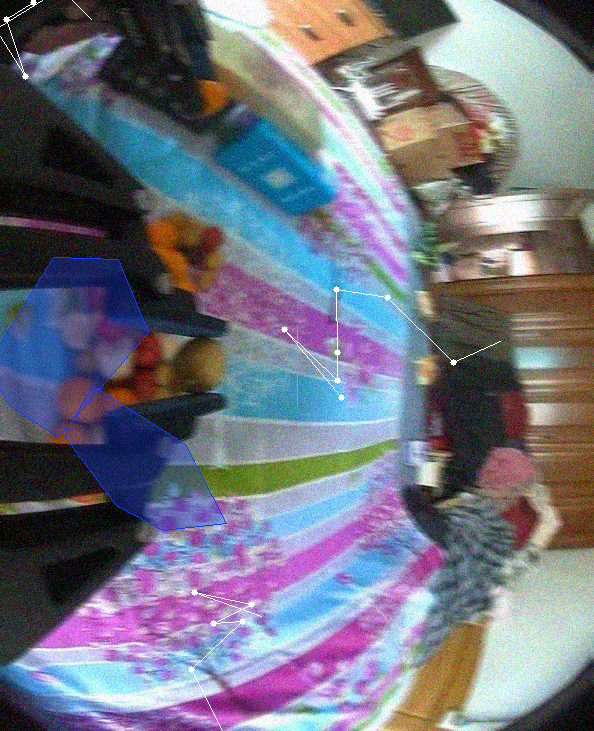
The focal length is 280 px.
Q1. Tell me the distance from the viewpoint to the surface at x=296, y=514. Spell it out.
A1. Forty-two centimetres

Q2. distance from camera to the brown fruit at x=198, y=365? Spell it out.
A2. Eleven centimetres

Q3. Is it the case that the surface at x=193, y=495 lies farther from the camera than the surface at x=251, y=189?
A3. No

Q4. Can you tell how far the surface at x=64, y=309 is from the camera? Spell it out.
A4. Eighteen centimetres

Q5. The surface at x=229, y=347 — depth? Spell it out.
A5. Thirty-four centimetres

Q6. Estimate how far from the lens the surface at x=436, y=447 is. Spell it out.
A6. One hundred thirty-two centimetres

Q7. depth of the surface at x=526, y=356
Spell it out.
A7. One hundred thirty-eight centimetres

